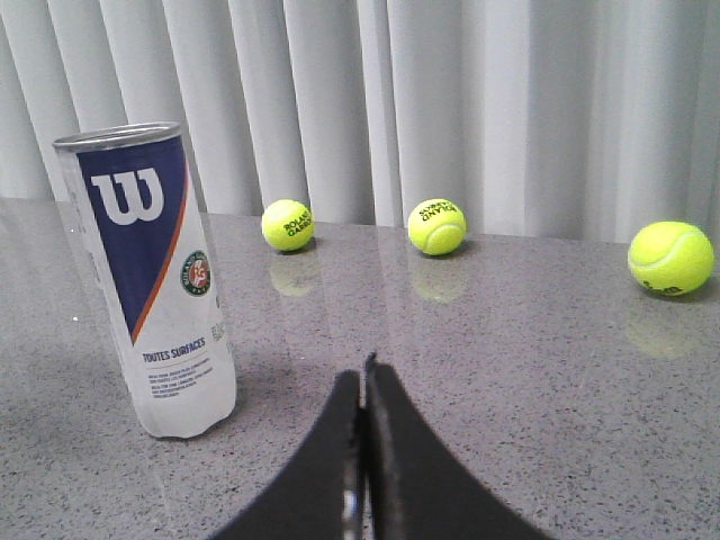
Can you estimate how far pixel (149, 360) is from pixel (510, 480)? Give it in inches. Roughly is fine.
9

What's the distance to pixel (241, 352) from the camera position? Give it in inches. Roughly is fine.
19

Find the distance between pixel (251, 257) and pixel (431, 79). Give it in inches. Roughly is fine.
13

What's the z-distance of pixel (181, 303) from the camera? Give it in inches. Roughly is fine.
13

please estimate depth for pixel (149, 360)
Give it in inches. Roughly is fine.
14

